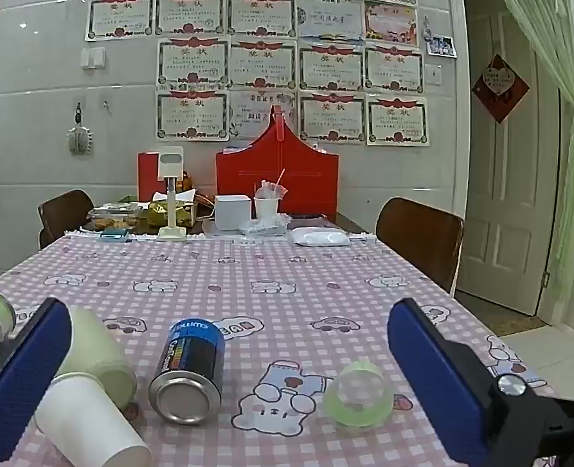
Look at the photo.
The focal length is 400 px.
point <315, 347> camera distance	504 mm
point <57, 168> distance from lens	1391 mm
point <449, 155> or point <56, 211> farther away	point <449, 155>
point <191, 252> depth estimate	884 mm
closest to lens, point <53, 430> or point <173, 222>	point <53, 430>
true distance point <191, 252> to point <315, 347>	470 mm
